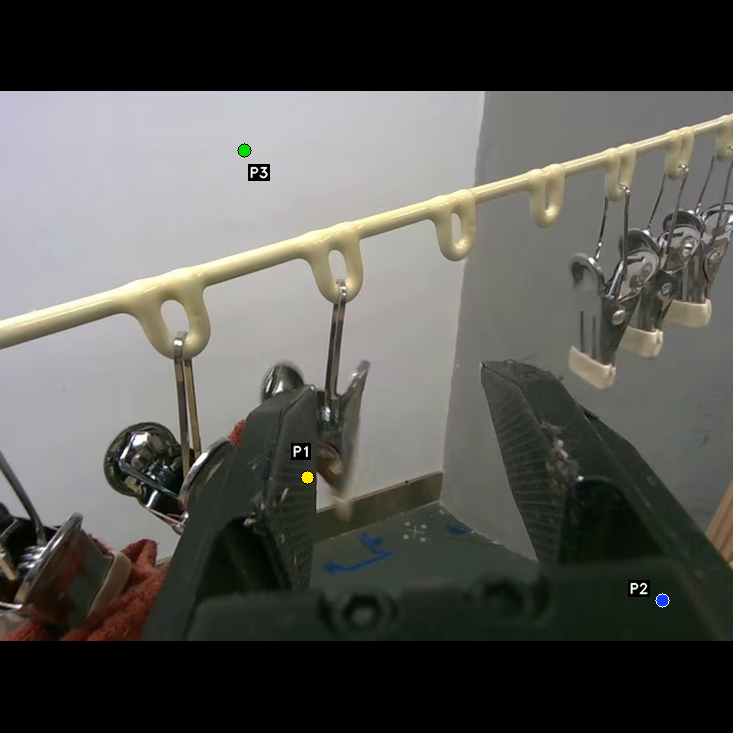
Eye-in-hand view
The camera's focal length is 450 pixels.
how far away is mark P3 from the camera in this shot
717 mm
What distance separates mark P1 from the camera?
86 mm
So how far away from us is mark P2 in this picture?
52 mm
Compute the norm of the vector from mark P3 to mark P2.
794 mm
